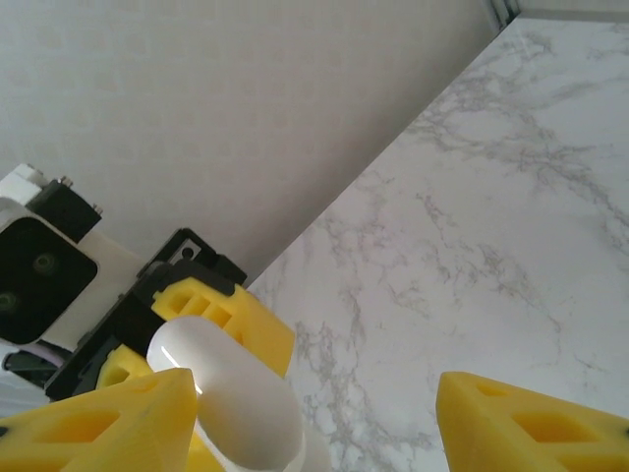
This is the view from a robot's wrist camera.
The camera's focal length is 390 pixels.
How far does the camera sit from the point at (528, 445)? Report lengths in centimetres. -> 5.8 cm.
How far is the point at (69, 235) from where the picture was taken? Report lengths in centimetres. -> 15.5 cm.
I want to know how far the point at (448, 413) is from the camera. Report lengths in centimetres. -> 8.5 cm.
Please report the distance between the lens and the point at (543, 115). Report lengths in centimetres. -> 49.4 cm.
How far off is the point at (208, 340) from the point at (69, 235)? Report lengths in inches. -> 3.6 in.
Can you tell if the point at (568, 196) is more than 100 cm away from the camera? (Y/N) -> N.
